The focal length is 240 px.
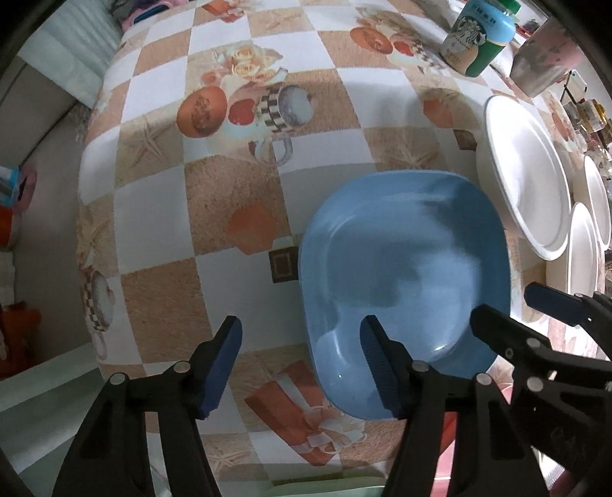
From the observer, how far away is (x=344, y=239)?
5.09 inches

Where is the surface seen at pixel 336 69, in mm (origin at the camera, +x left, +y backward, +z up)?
(-29, -139, 152)

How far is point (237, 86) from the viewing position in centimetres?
13.8

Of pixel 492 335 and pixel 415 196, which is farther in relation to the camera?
pixel 415 196

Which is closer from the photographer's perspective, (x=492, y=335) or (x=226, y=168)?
(x=492, y=335)

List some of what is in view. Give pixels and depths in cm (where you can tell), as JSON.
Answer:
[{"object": "blue plate", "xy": [405, 275], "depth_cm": 13.3}, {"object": "green can", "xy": [474, 34]}]

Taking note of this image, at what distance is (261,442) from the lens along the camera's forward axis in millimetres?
134

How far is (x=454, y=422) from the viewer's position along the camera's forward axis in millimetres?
133

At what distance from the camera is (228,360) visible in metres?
0.086

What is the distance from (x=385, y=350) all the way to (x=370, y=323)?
0.018 m

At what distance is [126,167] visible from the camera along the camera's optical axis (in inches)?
5.19

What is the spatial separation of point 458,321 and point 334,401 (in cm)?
10.1

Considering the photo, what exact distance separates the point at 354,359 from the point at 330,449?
8.3 centimetres

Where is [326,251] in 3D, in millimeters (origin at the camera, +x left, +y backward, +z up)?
(-15, -128, 5)

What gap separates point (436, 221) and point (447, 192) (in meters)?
0.021

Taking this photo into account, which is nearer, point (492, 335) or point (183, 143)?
point (492, 335)

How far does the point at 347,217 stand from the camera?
0.127 metres

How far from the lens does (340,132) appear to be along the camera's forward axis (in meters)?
0.138
